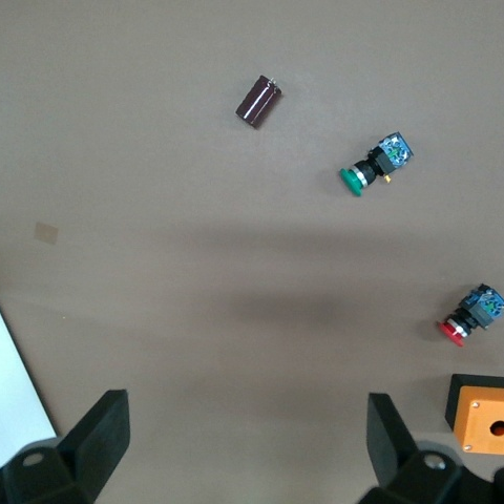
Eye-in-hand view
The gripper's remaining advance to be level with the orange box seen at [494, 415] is 29.2 cm.
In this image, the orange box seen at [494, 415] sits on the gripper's right.
